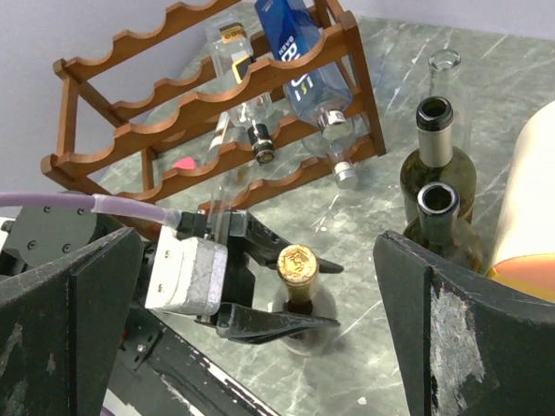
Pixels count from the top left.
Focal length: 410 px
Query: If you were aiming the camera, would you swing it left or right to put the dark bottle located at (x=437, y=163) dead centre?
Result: right
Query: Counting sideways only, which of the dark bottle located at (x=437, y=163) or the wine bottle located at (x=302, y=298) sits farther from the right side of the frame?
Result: the wine bottle
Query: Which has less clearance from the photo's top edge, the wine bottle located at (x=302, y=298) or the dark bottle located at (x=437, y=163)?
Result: the dark bottle
